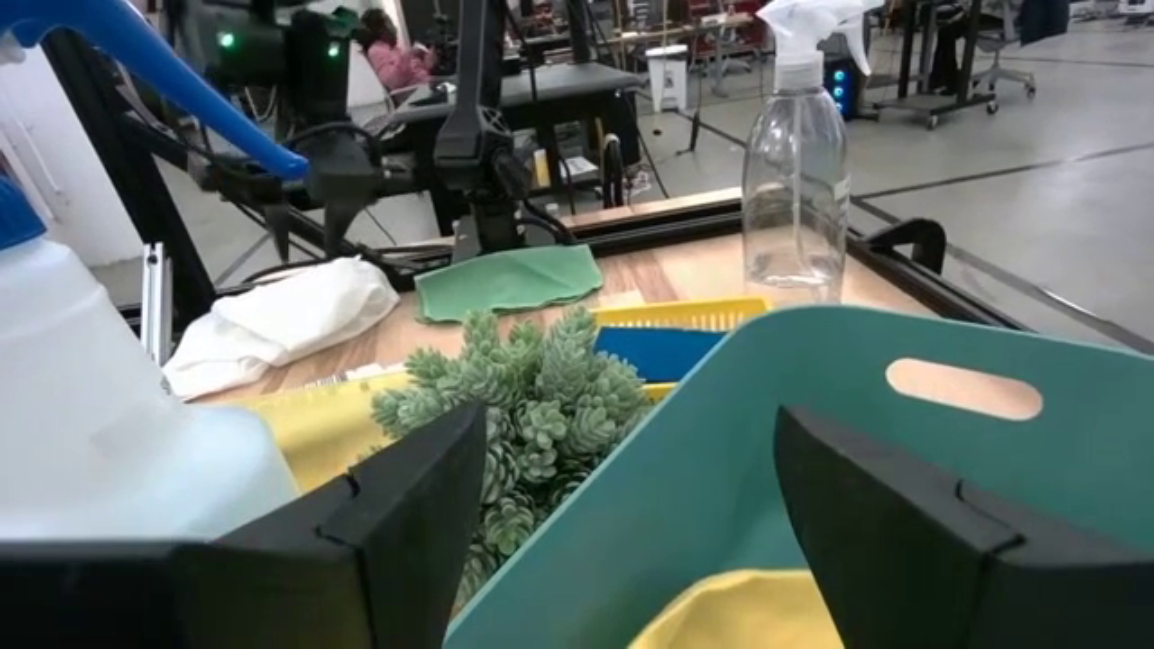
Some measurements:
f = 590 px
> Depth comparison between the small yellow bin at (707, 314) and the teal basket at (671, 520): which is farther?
the small yellow bin
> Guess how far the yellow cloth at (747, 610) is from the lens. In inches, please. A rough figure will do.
9 inches
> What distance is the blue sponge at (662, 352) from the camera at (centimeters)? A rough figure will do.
40 centimeters
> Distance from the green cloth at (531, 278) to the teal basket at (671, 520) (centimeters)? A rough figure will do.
43 centimeters
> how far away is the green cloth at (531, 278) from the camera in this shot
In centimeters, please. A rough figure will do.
64 centimeters
